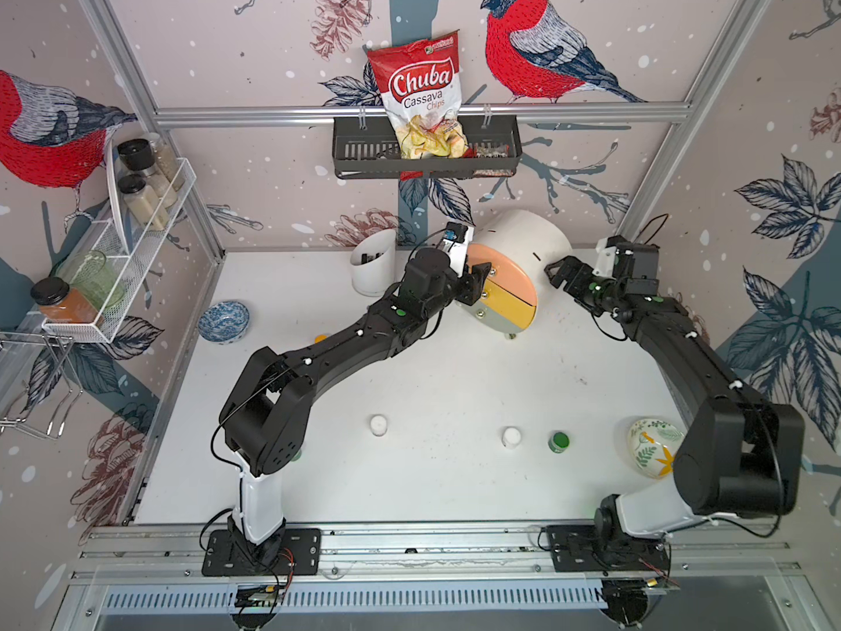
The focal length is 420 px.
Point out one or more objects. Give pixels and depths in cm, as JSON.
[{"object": "blue patterned bowl", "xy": [224, 322], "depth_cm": 104.8}, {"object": "green paint can", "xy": [559, 443], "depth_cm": 83.9}]
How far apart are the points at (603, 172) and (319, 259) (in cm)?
81.2
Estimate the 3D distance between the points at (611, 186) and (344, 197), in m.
0.731
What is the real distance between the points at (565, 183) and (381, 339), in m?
0.801
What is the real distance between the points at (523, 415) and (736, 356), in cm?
43.9
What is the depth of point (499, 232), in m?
0.939
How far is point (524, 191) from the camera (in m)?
1.159
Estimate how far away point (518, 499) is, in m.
0.799
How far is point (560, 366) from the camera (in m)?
0.988
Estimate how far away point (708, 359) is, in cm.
52.3
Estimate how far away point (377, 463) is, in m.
0.854
